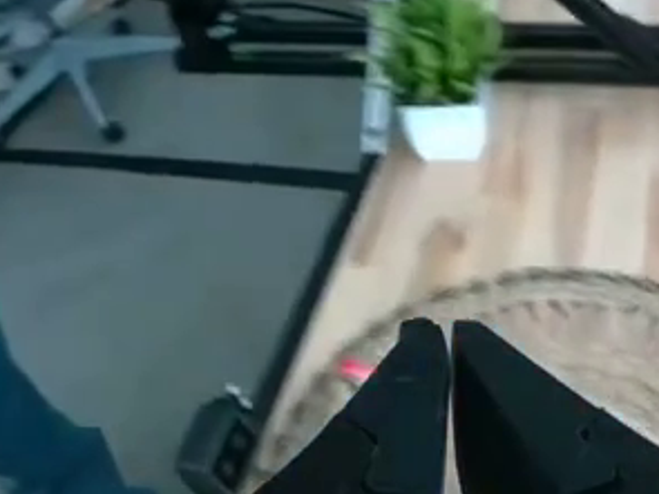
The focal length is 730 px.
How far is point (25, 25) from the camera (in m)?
2.202
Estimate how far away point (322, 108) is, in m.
2.055
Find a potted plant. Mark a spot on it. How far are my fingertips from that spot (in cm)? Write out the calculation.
Where the fingertips would meet: pixel (460, 357), depth ~ 10.9 cm
Potted plant: pixel (436, 41), depth ~ 54.9 cm
Ahead = object depth - fingertip depth = 54.9 - 10.9 = 44.0 cm
Right of the fingertips ~ 2.5 cm
Down from the fingertips ~ -16.3 cm
Total distance = sqrt(ahead**2 + right**2 + down**2) = sqrt(44.0**2 + 2.5**2 + (-16.3)**2) = 47.0 cm
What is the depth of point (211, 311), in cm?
162.7
